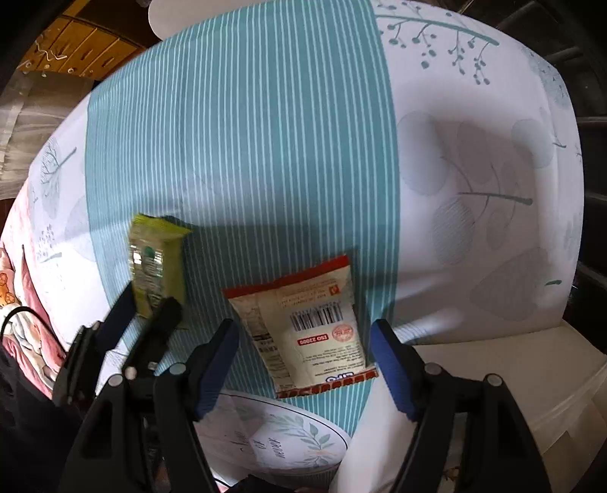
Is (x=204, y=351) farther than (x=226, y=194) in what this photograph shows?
No

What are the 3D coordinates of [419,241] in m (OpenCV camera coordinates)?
(0.063, -0.011, 0.116)

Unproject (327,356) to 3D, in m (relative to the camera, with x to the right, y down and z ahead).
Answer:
(0.014, 0.056, 0.127)

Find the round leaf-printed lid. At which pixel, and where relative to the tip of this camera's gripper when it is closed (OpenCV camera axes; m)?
(281,440), offset (-0.025, 0.150, 0.058)

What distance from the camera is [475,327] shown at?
0.128 m

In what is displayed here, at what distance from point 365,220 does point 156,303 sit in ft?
0.424

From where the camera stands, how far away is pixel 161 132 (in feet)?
0.358

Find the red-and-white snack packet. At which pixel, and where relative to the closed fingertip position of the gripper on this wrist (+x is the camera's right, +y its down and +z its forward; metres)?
[307,326], offset (0.001, -0.001, -0.007)

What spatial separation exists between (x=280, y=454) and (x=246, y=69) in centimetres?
35.2

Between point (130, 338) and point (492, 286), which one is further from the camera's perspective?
point (130, 338)

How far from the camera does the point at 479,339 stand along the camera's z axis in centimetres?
13.0

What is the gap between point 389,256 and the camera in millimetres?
120

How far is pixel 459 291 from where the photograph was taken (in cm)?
12.1

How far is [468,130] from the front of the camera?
0.092 m

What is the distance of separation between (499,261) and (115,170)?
0.903ft

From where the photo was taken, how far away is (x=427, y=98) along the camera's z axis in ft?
0.297

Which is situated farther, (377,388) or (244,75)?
(377,388)

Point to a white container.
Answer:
[512,379]

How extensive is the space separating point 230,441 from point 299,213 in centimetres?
26.5

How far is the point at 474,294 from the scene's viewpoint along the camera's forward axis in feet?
0.396
